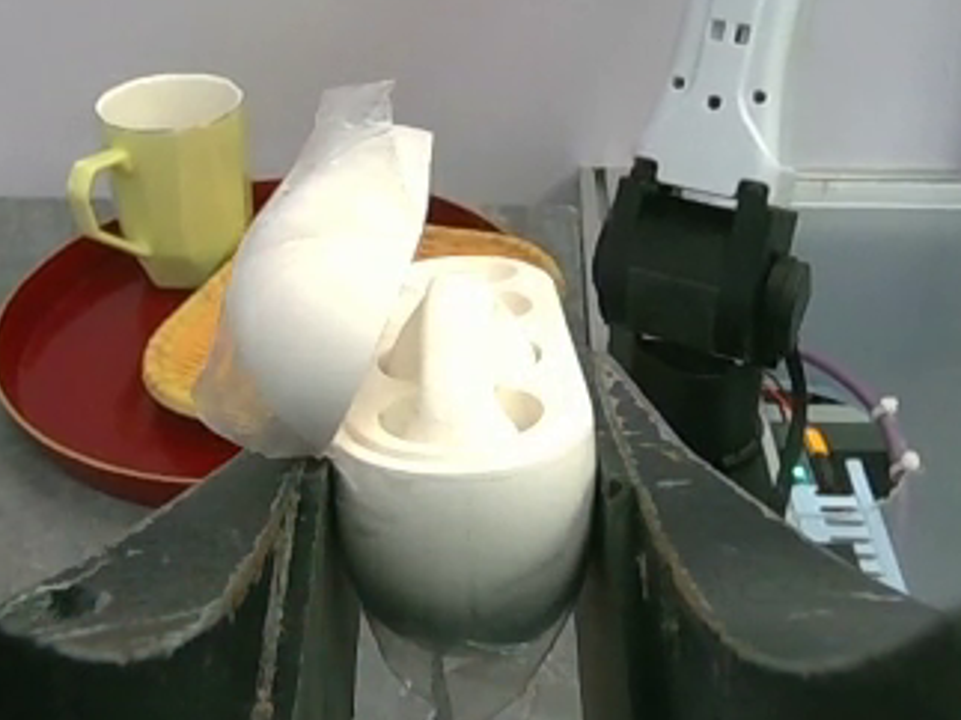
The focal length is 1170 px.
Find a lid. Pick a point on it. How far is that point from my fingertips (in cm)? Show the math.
Where the fingertips would meet: at (474, 383), depth ~ 14.9 cm
Lid: at (328, 254), depth ~ 10.7 cm
Ahead = object depth - fingertip depth = 10.7 - 14.9 = -4.2 cm
Right of the fingertips ~ -1.3 cm
Down from the fingertips ~ -1.7 cm
Straight-line distance = sqrt(ahead**2 + right**2 + down**2) = sqrt((-4.2)**2 + (-1.3)**2 + (-1.7)**2) = 4.7 cm
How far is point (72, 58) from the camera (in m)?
0.809
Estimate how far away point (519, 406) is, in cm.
10.7
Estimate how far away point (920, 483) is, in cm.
55.3
